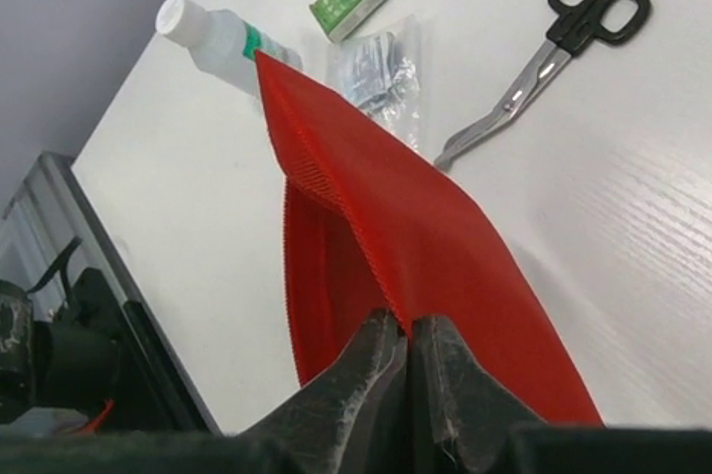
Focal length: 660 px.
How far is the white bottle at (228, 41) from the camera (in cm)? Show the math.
Actual span ≈ 4.1 cm
Endpoints: (210, 72), (242, 20)
Span in pixels = √((242 - 210)² + (72 - 20)²) = 61 px
Distance = focal length · actual span / span in pixels = 660 · 4.1 / 61 = 44.4 cm
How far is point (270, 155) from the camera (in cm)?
48.4
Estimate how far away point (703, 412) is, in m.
0.282
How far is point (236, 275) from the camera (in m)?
0.472
